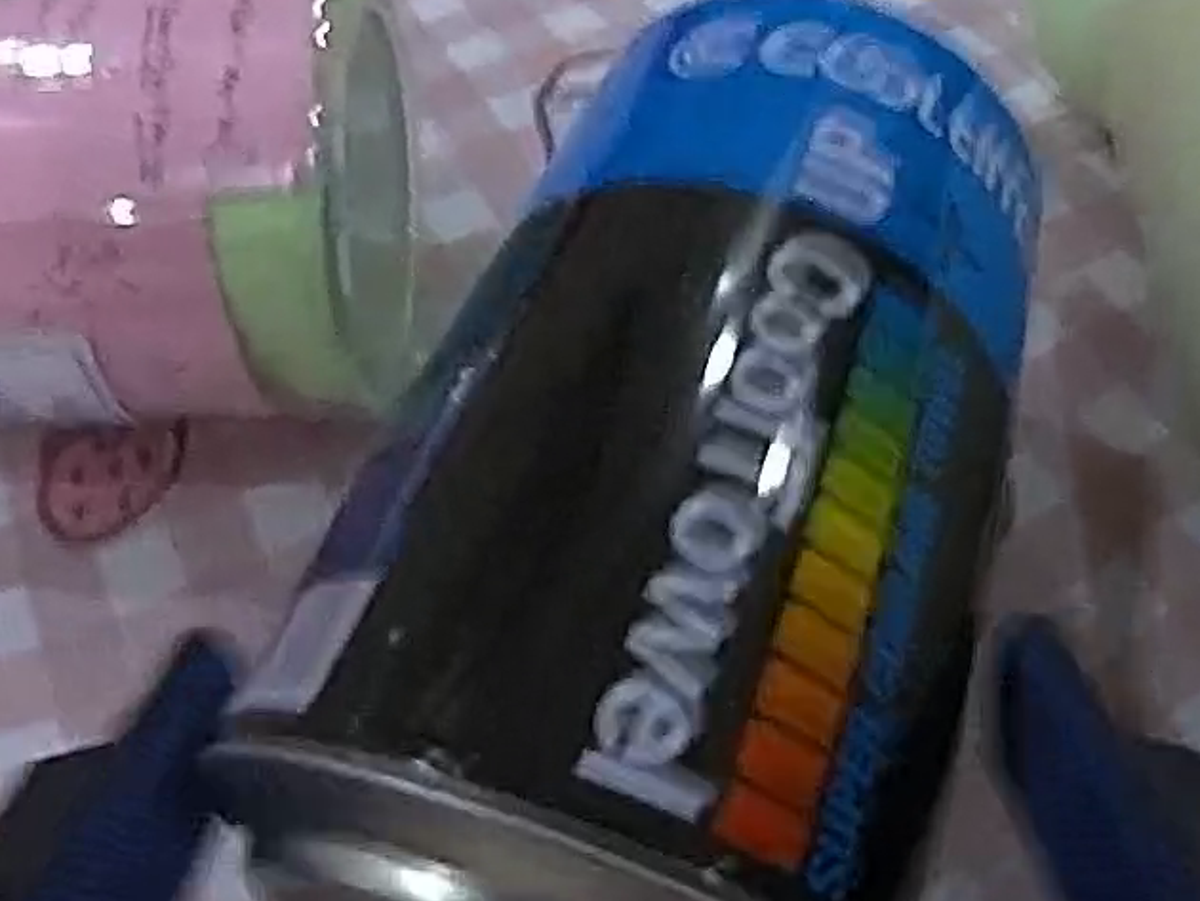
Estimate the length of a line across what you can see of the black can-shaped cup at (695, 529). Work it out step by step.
Real span ≈ 5.7 cm
Edges: (427, 363), (968, 698)
Span in the image = sqrt((968 - 427)^2 + (698 - 363)^2) = 636 px
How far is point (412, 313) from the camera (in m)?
0.188
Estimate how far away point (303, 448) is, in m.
0.174
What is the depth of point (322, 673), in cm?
8.2
